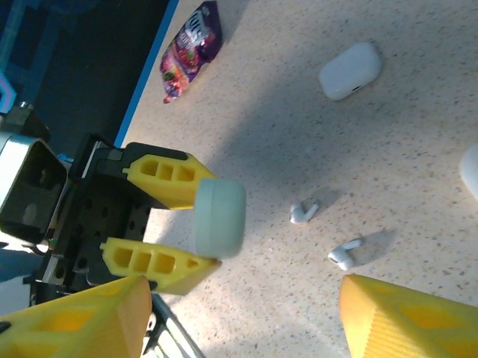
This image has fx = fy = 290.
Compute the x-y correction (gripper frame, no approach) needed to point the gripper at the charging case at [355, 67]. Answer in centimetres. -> The sideways and vertical offset from the gripper's axis to the charging case at [355, 67] is 11.3 cm right and 4.7 cm up.
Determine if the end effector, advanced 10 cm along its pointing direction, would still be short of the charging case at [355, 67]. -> Yep
